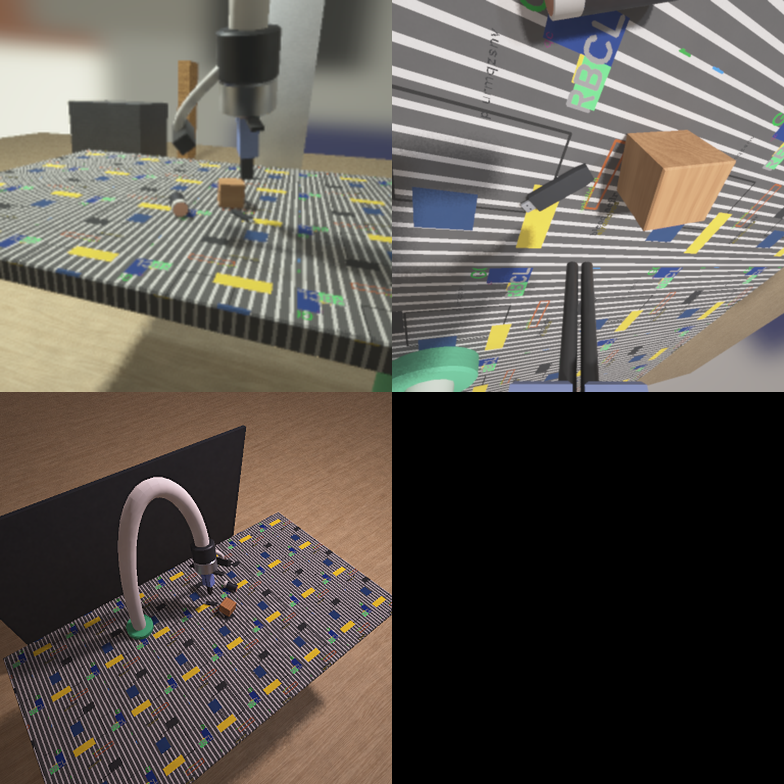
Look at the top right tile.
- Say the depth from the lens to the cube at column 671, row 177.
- 10.8 centimetres
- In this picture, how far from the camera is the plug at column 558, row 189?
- 13.8 centimetres
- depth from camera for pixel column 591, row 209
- 16.5 centimetres
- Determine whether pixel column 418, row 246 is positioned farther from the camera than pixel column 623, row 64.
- yes
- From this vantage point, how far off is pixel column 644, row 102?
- 12.6 centimetres
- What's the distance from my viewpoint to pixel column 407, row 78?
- 8.9 centimetres
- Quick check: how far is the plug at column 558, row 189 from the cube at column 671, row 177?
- 6.4 centimetres
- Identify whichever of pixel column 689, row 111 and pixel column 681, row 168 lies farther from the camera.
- pixel column 689, row 111
